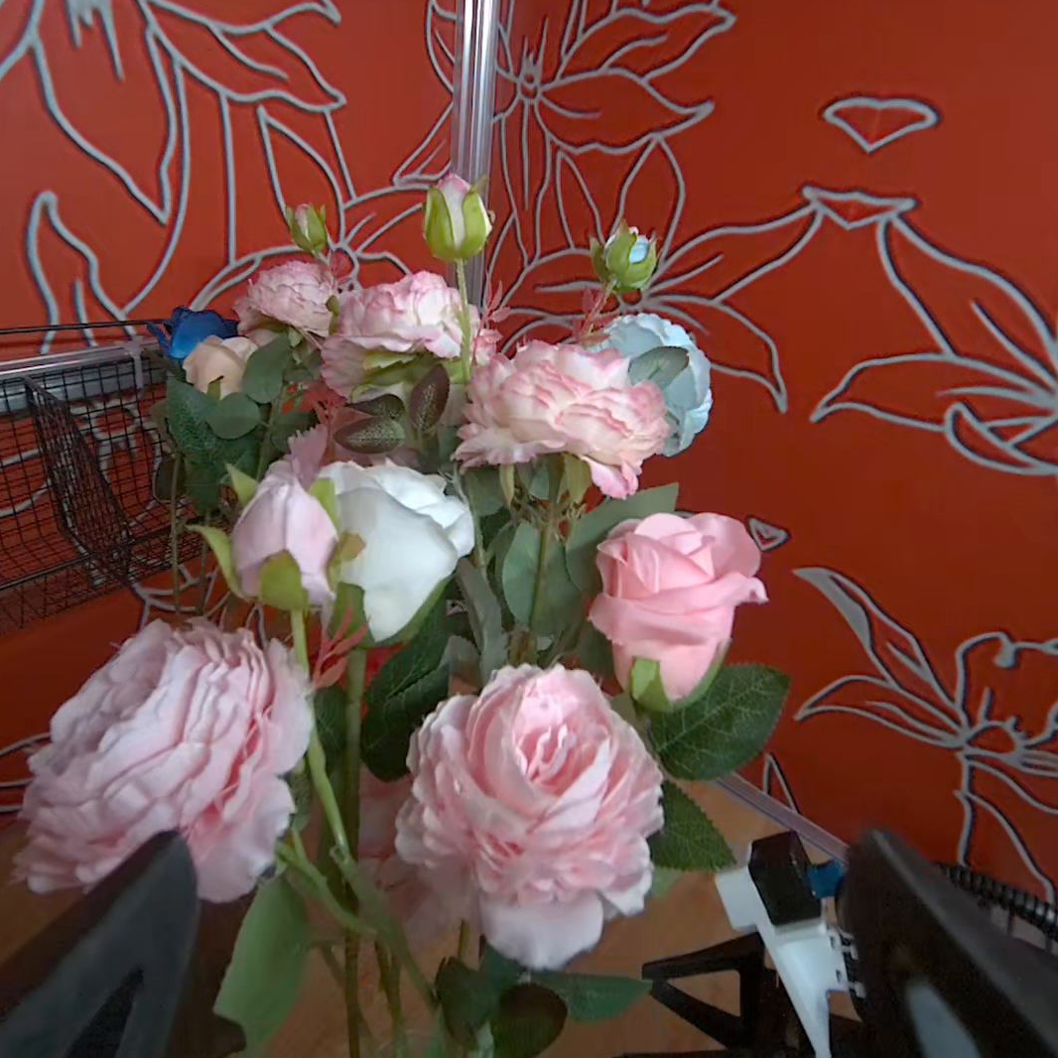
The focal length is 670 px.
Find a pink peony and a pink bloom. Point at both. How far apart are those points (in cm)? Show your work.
Pink peony: at (180, 736), depth ≈ 17.1 cm
Pink bloom: at (550, 401), depth ≈ 21.8 cm
Offset across the image ≈ 13.0 cm
Depth offset = 21.8 - 17.1 = 4.7 cm
Straight-line distance = sqrt(offset across the image^2 + depth offset^2) = sqrt(13.0^2 + 4.7^2) = 13.8 cm
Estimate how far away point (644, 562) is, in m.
0.210
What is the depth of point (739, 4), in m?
0.588
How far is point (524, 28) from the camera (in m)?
0.727
